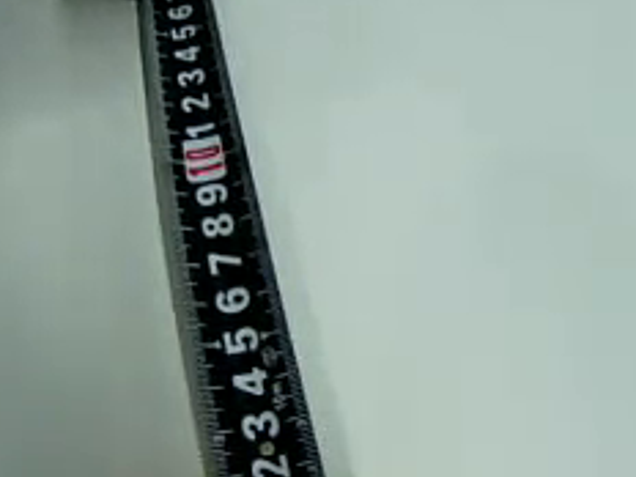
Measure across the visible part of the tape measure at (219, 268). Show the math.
Real size ≈ 2.3 cm
Edges: (174, 280), (267, 257)
Size in the image = √((267 - 174)² + (280 - 257)²) = 96 px
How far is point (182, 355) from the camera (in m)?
0.144
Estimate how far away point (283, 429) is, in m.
0.121
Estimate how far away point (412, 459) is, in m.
0.133
